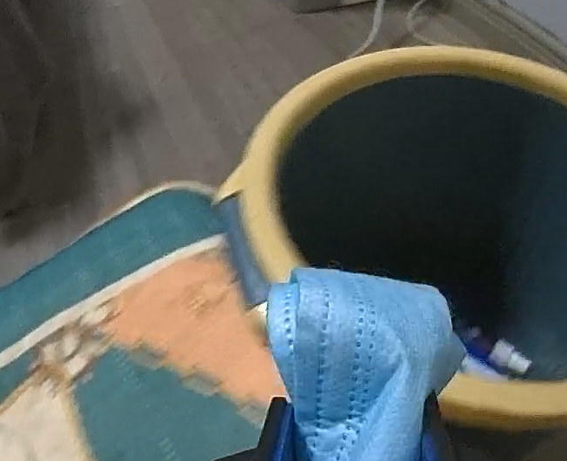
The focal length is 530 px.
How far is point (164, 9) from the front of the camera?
1.01m

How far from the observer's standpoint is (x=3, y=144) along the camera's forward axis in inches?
24.99

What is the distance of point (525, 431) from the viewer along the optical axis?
0.625ft

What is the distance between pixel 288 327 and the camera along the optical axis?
0.11 m

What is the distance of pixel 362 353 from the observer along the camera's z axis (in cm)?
10.7

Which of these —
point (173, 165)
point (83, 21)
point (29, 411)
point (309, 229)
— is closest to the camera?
point (29, 411)

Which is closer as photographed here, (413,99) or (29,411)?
(29,411)

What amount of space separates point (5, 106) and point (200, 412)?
1.981 ft

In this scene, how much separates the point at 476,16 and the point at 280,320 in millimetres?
925

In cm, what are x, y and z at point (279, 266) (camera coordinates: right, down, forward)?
(-0.2, 1.5, 21.8)

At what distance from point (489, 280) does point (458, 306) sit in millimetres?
38

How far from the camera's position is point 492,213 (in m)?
0.40

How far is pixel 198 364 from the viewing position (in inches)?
8.79

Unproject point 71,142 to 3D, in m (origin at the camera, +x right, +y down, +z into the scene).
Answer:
(-0.312, -0.131, 0.734)

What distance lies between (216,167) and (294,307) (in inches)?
22.61

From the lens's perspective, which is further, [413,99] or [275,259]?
[413,99]

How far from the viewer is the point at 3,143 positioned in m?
0.63

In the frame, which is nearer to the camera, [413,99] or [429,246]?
[413,99]

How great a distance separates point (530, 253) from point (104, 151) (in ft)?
1.85

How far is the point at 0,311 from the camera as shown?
0.24 metres

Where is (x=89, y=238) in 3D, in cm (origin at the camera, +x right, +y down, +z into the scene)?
(-10.4, 0.3, 27.4)

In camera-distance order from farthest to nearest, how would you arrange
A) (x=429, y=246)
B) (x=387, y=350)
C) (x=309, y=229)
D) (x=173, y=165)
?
(x=173, y=165) > (x=429, y=246) > (x=309, y=229) > (x=387, y=350)

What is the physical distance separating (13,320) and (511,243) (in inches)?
14.42
